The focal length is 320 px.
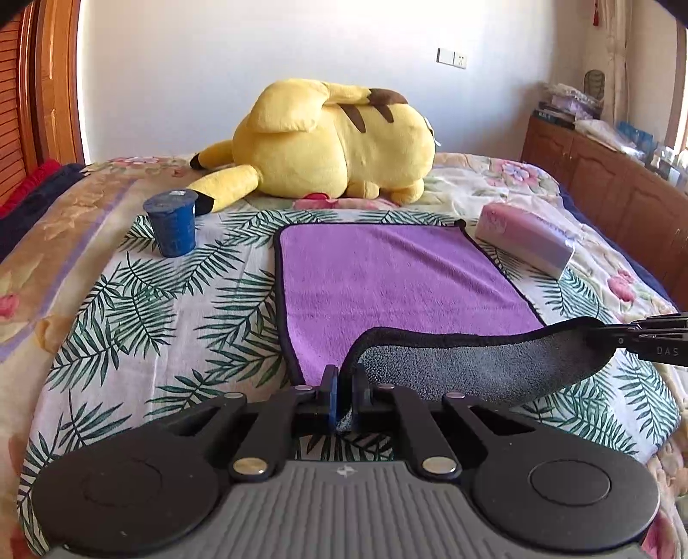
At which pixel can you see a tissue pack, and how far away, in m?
[524, 237], 0.410 m

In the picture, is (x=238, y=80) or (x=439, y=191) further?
(x=238, y=80)

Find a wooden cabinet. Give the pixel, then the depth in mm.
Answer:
(602, 171), 1031 mm

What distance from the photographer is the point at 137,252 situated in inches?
13.16

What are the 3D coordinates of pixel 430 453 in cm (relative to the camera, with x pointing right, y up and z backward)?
(1.8, -3.4, -6.3)

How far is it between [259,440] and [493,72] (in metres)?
1.896

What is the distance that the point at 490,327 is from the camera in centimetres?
29.7

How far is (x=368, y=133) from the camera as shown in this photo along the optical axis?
519 mm

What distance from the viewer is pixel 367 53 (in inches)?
46.34

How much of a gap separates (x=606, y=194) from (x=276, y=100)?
1430 millimetres

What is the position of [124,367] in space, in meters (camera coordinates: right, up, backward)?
(-0.184, -0.057, -0.213)

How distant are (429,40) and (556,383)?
164.5cm

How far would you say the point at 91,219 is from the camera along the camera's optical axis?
389mm

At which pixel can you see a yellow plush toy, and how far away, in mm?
(326,145), 499 mm

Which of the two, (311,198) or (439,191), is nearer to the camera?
(311,198)

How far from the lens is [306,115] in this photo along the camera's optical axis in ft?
1.492

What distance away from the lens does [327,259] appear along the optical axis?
14.13 inches

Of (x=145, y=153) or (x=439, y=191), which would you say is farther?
(x=145, y=153)

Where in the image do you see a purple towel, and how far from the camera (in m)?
(387, 275), 0.346 m

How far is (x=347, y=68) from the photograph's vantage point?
1219mm

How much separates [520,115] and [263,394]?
1.961 meters

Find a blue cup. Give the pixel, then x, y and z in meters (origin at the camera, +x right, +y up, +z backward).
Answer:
(171,224), at (-0.196, 0.083, -0.313)
